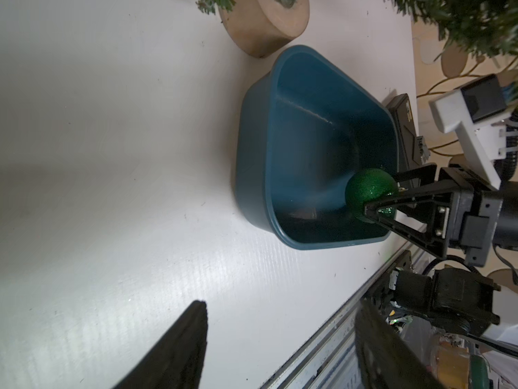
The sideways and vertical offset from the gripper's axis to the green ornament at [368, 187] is 10 centimetres to the right and 4 centimetres down.
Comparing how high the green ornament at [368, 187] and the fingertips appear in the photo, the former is higher.
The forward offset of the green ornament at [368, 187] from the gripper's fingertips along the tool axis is 17 centimetres.
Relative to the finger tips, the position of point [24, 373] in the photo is lower.
